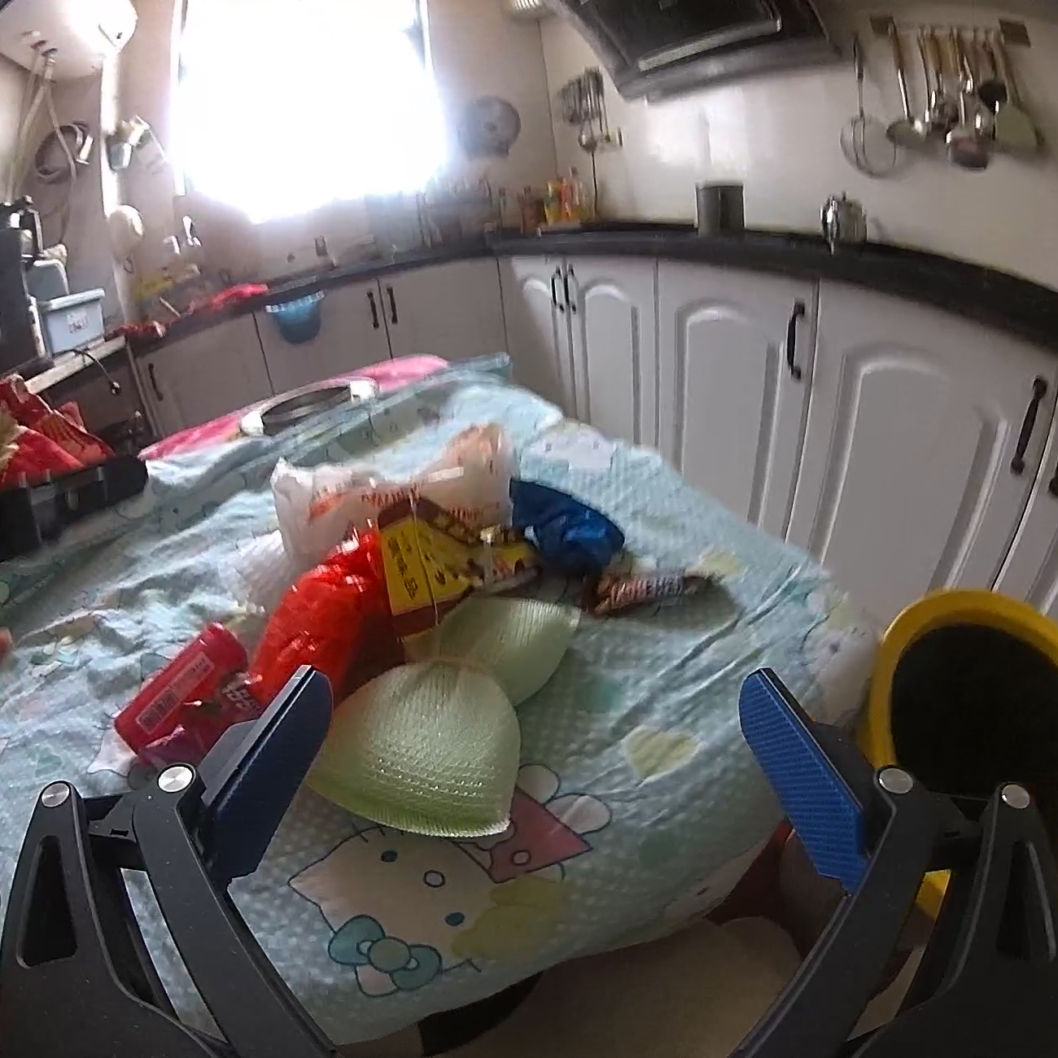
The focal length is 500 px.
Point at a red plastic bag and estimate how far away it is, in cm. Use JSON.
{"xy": [330, 622], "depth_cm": 18.2}
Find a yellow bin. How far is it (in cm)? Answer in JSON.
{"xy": [950, 699], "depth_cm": 29.8}
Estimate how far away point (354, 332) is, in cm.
141.5
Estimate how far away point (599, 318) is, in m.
1.147
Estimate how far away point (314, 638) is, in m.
0.173
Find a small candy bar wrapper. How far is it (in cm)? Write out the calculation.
Location: (665, 585)
Opposite edges: (590, 598), (707, 574)
Size in the image = sqrt((707 - 590)^2 + (598 - 574)^2) = 119 px
Physical size: about 6.5 cm
Distance from the camera = focal length * physical size / size in the image = 500 * 6.5 / 119 = 27.3 cm
